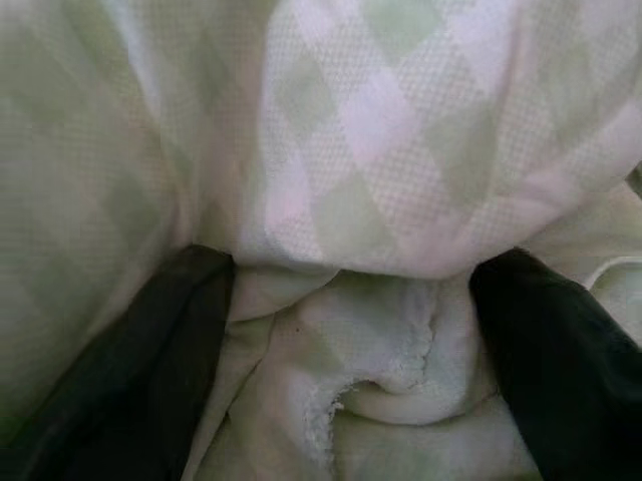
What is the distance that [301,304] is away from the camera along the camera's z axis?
0.295 feet

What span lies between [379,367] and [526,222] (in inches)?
1.47

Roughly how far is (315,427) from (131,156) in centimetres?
6.1

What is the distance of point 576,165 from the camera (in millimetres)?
65

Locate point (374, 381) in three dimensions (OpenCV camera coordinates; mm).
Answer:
(11, 29, 81)

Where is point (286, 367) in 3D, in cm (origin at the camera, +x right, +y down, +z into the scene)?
(-0.7, 2.8, 8.6)

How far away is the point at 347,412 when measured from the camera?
86mm

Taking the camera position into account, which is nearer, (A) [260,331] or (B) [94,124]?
(B) [94,124]

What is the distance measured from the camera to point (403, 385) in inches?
3.13

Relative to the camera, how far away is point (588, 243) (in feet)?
0.312

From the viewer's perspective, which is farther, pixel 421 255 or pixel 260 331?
pixel 260 331

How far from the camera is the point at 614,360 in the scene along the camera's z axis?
0.060m

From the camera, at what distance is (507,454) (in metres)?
0.079

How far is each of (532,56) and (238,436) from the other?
0.087 meters

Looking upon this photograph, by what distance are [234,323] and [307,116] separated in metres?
0.048

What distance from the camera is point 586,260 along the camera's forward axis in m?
0.093

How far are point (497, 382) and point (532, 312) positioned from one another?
2.1 centimetres

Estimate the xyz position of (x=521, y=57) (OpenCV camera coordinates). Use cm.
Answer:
(3.0, -2.7, 6.0)

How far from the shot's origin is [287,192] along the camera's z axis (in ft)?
0.243

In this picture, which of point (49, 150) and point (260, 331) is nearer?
point (49, 150)

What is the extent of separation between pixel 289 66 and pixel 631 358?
0.232ft
